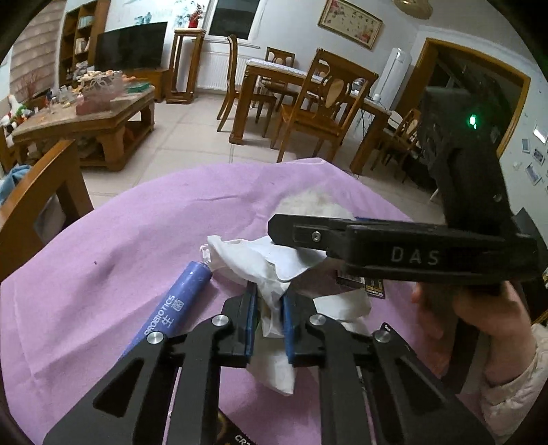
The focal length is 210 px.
depth at the blue tube marked PROBIOTICS seen at (178, 305) (inches): 4.7
depth at point (414, 156) (inches): 87.8
depth at point (172, 239) (inches): 6.2
depth at the purple cloth seen at (120, 246) (inches): 5.4
depth at point (194, 181) (inches): 7.9
depth at point (303, 187) (inches): 9.9
line length the purple cloth seen at (120, 246) to the blue tube marked PROBIOTICS seen at (178, 305) (inches): 2.8
